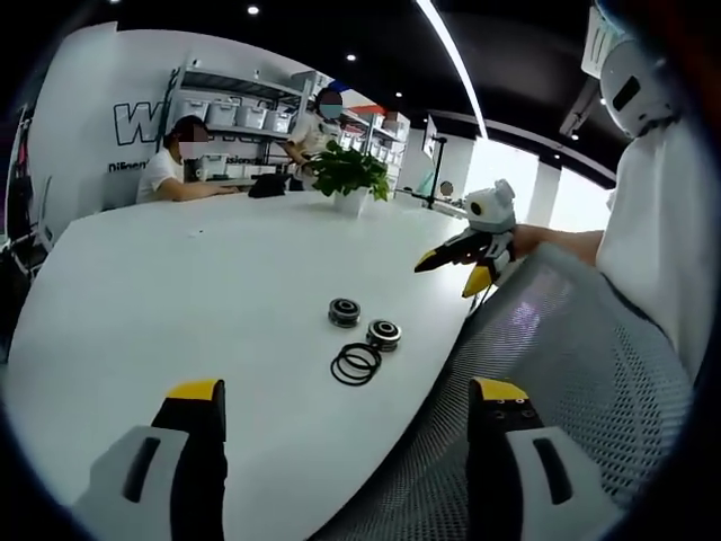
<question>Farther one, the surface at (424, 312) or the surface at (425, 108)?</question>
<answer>the surface at (425, 108)</answer>
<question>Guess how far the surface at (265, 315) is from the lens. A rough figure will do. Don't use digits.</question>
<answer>twenty-nine centimetres</answer>
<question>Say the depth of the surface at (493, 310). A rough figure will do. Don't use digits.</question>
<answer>thirty-two centimetres</answer>
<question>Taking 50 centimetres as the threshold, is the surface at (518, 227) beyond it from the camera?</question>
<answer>no</answer>
